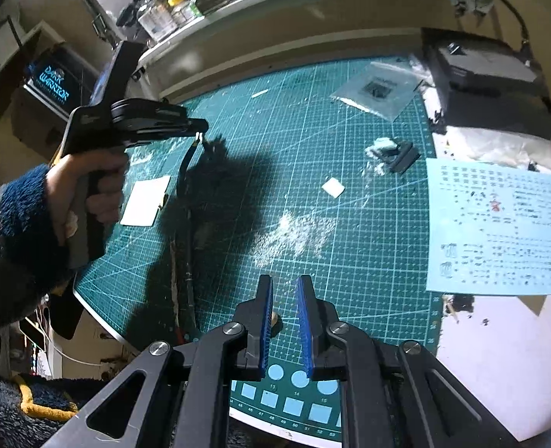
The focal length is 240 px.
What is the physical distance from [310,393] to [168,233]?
23.0cm

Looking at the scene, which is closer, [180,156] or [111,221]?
[111,221]

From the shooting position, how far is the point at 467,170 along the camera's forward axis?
0.492 ft

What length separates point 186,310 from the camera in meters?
0.211

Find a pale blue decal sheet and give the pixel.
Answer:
(496, 225)

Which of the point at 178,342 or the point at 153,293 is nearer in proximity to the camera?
the point at 178,342

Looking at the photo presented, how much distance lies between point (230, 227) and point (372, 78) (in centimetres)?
24.7

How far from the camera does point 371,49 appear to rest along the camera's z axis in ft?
0.866

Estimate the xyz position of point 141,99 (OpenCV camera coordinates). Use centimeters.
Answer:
(-11.1, -10.2, 15.3)

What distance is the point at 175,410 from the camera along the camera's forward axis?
0.053 meters

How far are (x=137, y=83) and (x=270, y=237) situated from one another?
532 mm

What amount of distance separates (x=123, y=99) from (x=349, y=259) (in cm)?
23.1

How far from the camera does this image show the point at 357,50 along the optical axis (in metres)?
0.275

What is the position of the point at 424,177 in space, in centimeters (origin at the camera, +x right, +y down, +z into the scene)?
(12.4, -3.9, 16.8)

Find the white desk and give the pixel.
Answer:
(516, 360)

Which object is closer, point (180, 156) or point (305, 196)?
point (305, 196)

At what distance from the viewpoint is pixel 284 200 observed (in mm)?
216

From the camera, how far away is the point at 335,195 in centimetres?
19.6

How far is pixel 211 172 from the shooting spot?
27.8 centimetres
